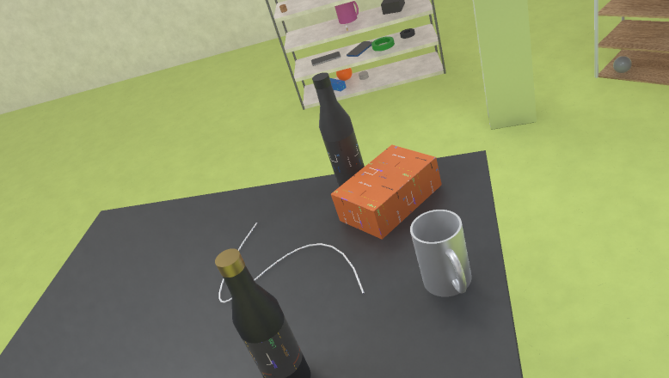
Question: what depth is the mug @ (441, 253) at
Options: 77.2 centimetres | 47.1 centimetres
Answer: 77.2 centimetres

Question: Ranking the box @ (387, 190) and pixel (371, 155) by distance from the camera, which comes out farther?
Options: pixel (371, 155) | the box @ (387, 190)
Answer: pixel (371, 155)

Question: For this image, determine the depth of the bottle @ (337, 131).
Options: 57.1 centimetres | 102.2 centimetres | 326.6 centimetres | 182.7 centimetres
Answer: 102.2 centimetres

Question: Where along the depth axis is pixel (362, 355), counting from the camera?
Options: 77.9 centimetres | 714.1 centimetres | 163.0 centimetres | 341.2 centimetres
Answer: 77.9 centimetres

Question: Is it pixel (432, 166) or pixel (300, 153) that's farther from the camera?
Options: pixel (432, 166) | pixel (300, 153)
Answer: pixel (300, 153)

